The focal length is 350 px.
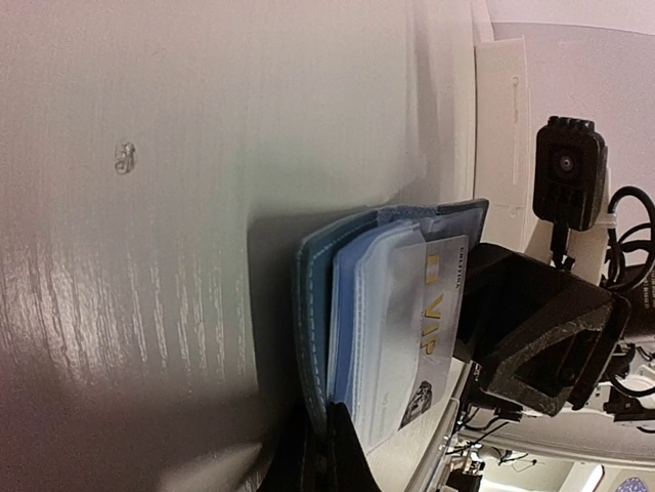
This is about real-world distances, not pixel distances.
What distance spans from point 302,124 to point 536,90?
0.796m

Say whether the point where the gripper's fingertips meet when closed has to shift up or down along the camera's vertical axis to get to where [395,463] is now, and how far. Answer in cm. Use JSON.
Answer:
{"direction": "down", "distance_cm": 12.7}

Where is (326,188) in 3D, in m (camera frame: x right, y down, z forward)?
(0.002, -0.014, 0.095)

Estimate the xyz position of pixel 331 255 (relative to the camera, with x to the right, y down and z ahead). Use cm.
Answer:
(0.3, 0.3, 8.1)

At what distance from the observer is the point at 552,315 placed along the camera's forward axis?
0.386 ft

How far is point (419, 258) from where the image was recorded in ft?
0.387

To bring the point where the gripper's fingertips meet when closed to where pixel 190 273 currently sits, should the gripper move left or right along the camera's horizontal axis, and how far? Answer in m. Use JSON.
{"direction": "left", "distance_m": 0.022}

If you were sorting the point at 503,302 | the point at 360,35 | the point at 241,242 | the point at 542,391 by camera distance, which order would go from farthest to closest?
the point at 503,302
the point at 542,391
the point at 360,35
the point at 241,242

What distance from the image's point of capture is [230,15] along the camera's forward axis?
2.25 inches

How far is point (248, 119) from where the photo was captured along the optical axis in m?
0.066

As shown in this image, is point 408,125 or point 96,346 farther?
point 408,125

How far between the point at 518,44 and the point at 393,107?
312 mm

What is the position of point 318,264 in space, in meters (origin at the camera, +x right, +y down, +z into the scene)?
(0.000, 0.005, 0.077)

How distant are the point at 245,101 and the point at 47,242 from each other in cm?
4.5

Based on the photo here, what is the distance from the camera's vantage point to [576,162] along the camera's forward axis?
0.458ft

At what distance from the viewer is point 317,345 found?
77 mm

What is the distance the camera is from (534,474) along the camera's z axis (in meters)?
3.185

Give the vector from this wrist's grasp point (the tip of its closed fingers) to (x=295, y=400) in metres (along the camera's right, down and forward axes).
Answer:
(-0.006, -0.007, 0.001)

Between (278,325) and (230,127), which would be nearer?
(230,127)

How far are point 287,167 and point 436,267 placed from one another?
79 mm

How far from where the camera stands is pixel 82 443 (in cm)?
4.1

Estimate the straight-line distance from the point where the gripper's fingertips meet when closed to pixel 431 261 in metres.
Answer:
0.071

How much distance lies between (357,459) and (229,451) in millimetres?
30

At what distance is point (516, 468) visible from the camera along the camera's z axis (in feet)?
10.915

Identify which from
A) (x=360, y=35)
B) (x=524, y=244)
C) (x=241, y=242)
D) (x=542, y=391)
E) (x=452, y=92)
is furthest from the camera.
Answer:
(x=524, y=244)

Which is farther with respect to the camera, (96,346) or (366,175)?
(366,175)
